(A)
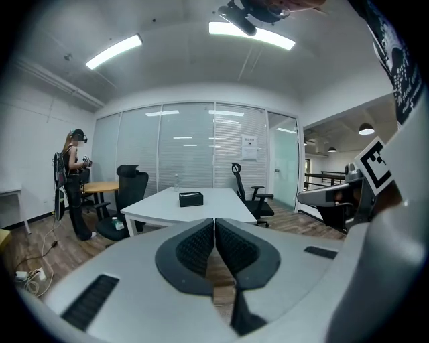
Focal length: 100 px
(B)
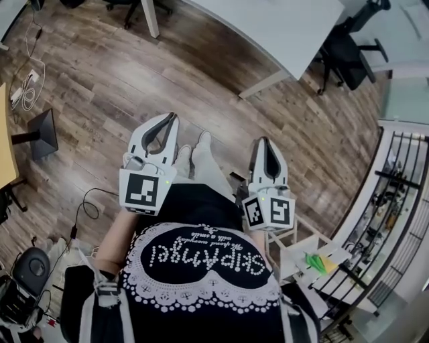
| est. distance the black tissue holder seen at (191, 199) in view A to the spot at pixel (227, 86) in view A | 237 centimeters |
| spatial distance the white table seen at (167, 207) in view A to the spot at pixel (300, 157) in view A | 277 centimeters |
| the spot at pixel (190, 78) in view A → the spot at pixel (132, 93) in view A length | 149 centimeters |
